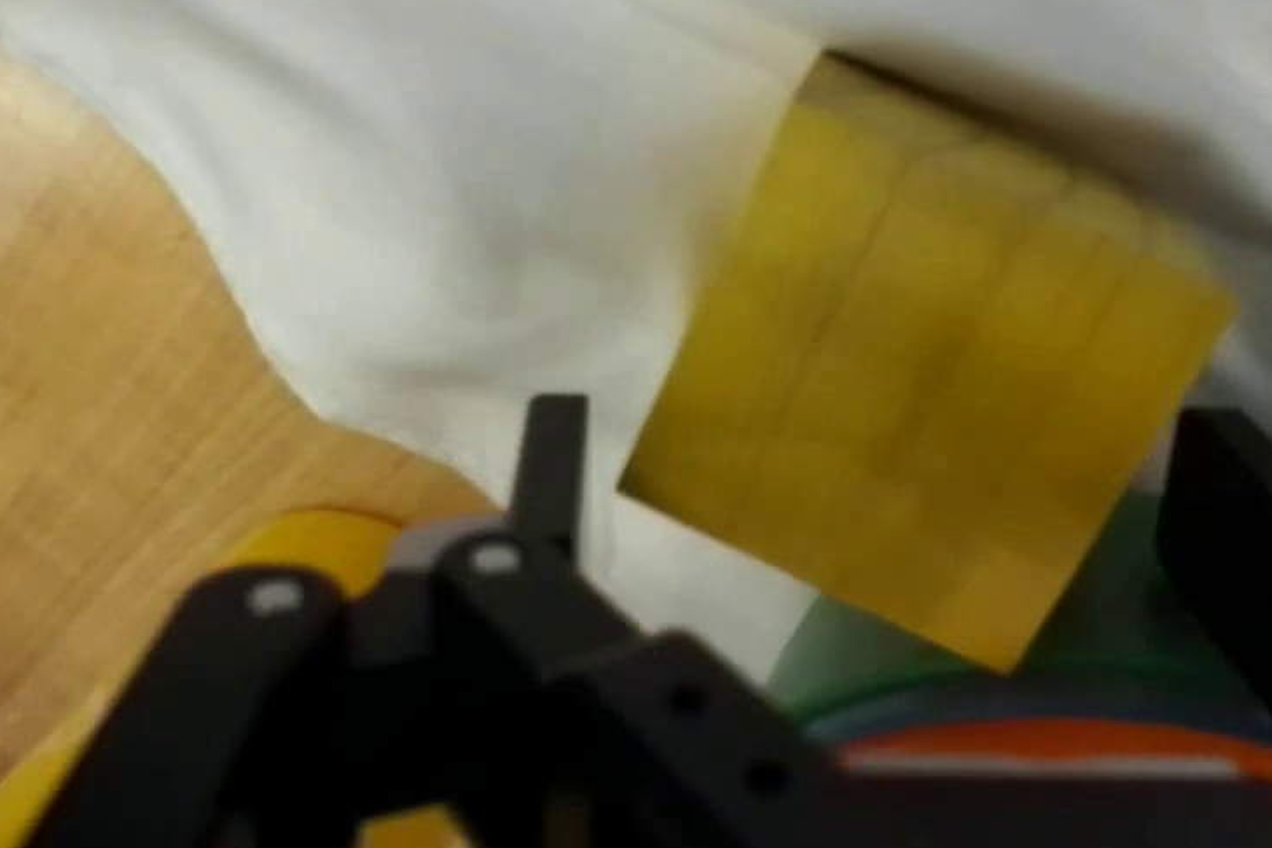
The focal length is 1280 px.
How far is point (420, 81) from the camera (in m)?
0.185
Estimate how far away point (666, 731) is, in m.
0.088
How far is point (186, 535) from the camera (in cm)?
25.2
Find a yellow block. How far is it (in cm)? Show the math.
Position in the image: (933, 357)
Edges: (708, 261), (1135, 474)
Span in pixels = sqrt((1135 - 708)^2 + (474 - 261)^2) = 477 px
Physical span: about 5.0 cm
Depth = focal length * physical span / span in pixels = 1280 * 5.0 / 477 = 13.4 cm
